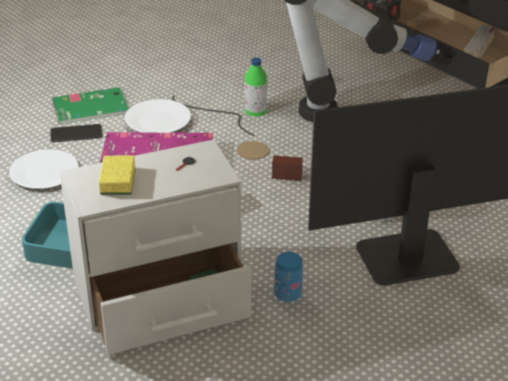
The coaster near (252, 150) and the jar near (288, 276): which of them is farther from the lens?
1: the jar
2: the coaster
2

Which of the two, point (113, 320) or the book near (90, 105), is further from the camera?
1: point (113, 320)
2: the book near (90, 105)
2

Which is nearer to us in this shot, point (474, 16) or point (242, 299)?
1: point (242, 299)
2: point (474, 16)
1

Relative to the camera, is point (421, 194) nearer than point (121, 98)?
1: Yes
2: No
1

